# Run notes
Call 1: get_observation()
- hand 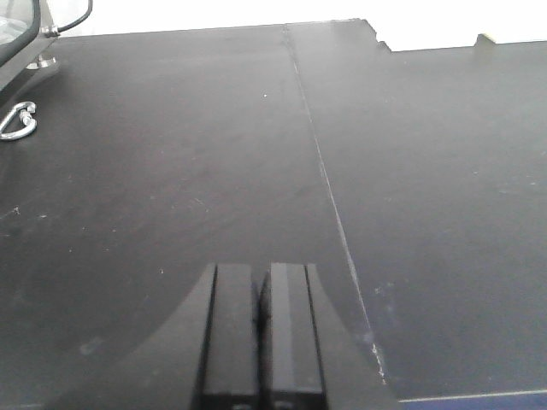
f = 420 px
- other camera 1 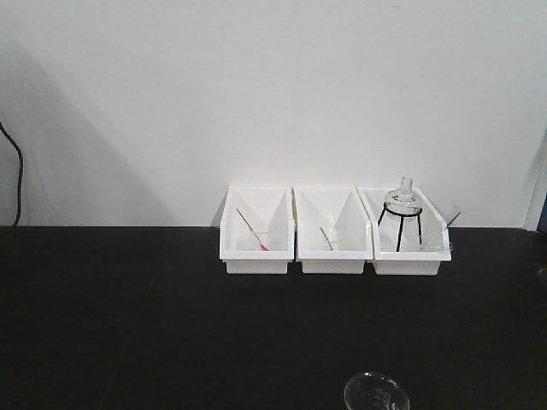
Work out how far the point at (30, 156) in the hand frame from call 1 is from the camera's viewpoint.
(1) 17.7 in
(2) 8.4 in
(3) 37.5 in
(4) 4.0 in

(1)

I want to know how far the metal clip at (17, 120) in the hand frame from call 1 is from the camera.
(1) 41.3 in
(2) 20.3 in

(2)

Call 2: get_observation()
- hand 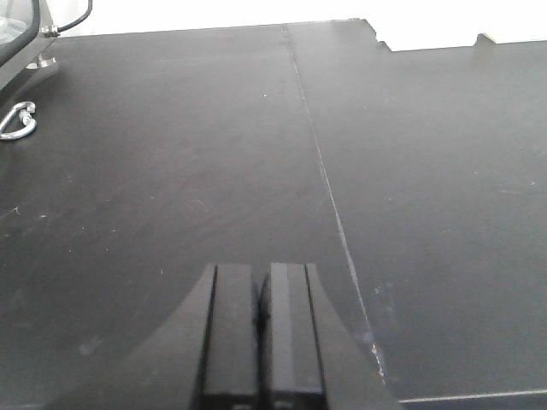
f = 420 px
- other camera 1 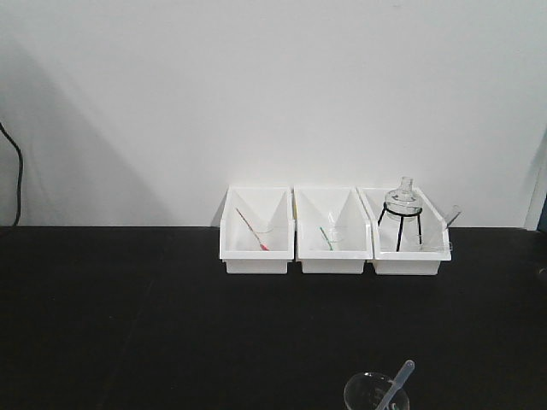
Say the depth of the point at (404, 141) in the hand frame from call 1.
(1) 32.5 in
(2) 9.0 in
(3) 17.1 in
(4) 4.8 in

(3)

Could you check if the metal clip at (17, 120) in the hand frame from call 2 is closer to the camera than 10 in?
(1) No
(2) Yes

(1)

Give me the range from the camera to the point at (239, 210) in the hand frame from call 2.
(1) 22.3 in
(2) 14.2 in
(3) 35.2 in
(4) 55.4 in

(2)

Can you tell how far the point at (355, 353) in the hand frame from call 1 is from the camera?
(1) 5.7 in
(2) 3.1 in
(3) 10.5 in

(2)

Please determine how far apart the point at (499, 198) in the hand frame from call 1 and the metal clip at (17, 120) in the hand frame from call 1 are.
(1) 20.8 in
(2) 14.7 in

(1)

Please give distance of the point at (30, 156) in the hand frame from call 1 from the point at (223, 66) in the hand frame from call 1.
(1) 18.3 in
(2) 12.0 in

(2)

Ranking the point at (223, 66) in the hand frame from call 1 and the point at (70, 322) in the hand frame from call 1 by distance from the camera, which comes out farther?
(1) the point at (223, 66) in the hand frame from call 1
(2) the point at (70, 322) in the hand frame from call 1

(1)

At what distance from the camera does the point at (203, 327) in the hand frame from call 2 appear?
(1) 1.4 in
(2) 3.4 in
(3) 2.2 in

(2)

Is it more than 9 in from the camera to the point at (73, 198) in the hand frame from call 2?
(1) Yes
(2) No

(1)

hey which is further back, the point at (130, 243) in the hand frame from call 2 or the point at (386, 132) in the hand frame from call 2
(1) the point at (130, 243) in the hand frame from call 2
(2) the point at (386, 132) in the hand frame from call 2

(2)

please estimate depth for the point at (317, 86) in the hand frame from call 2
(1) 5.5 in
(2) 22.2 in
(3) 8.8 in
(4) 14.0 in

(2)

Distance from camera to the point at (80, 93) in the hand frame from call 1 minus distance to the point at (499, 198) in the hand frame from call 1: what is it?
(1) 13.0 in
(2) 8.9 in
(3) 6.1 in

(2)

